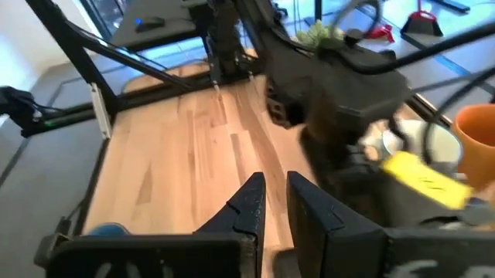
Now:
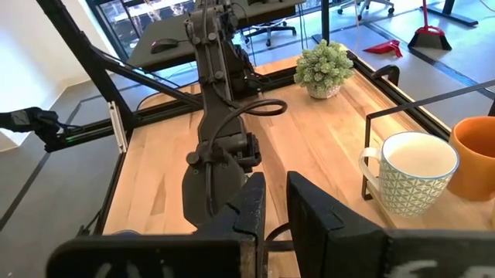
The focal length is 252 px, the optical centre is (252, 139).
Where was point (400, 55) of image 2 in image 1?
[392, 41]
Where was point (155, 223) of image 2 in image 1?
[141, 213]
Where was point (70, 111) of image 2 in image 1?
[51, 93]
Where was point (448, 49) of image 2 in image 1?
[440, 35]
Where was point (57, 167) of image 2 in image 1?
[37, 152]
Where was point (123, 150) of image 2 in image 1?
[107, 136]
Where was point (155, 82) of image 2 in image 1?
[140, 63]
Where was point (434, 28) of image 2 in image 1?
[426, 14]
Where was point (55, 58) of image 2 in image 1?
[32, 36]
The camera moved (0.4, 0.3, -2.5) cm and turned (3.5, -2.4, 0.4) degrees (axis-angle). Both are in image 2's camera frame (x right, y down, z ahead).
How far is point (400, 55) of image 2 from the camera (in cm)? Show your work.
Same point in image 1: (392, 41)
Lens distortion: small
With the camera's turn undone = (392, 41) rotated by (-3.5, 2.4, -0.4) degrees = (402, 55)
Shift in x = 402 − 400 = 2 px, too small to triangulate
Estimated depth ≈ 235.4 cm
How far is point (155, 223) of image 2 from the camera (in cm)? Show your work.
Same point in image 1: (141, 213)
Lens distortion: small
With the camera's turn undone = (141, 213) rotated by (-3.5, 2.4, -0.4) degrees = (152, 229)
Shift in y = 229 − 223 = 6 px, too small to triangulate
Estimated depth ≈ 50.8 cm
